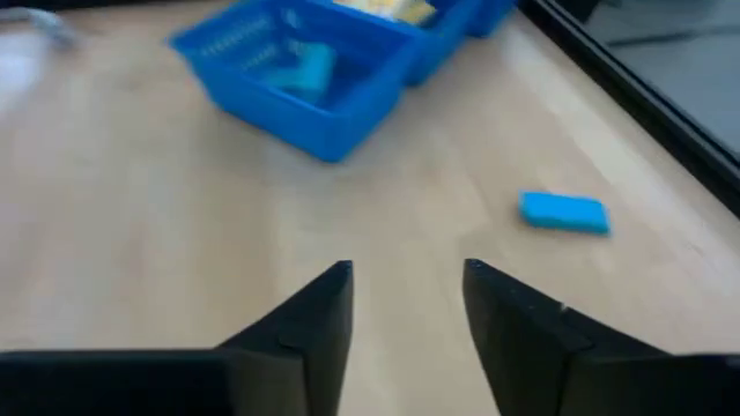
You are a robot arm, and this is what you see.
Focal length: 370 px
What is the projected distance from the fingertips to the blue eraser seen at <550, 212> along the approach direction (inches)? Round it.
approx. 5 in

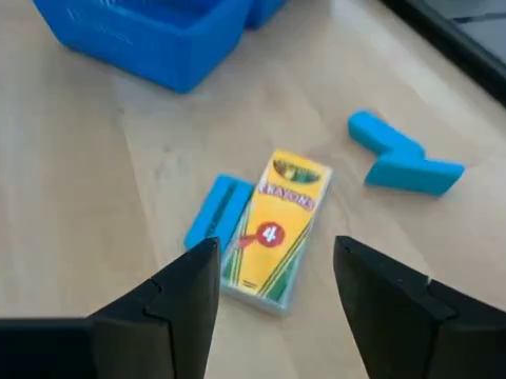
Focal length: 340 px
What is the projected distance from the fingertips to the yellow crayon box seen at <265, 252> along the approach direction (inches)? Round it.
approx. 2 in

